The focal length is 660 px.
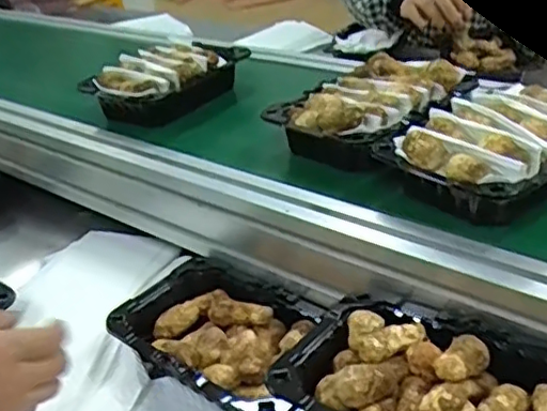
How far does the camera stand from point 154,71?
0.745 metres

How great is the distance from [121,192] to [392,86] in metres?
0.298

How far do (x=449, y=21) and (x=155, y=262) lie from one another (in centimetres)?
65.4

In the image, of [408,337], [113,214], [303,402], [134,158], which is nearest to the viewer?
[303,402]

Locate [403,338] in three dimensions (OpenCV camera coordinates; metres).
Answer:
(0.089, 0.091, 0.461)

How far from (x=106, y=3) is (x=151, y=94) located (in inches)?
78.98

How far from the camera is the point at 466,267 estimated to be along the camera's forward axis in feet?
1.540

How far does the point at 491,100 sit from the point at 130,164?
35.1 cm

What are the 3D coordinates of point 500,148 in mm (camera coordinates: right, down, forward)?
(164, -41, 494)

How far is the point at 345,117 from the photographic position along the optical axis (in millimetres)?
567

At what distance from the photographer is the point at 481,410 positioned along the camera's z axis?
0.408 meters

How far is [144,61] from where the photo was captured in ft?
2.493

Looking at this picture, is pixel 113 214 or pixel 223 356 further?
pixel 113 214

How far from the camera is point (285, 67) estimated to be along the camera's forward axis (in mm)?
865

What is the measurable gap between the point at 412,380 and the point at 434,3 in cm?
76.6

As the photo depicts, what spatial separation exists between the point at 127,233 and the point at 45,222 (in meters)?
0.118

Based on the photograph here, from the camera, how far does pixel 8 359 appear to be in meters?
0.407

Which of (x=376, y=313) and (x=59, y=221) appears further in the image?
(x=59, y=221)

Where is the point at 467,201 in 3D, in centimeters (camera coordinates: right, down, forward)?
(14.2, -0.3, 49.7)

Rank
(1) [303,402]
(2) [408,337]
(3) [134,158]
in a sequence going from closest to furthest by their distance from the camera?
1. (1) [303,402]
2. (2) [408,337]
3. (3) [134,158]

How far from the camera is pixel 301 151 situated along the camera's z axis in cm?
63.1

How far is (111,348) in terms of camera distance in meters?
0.556
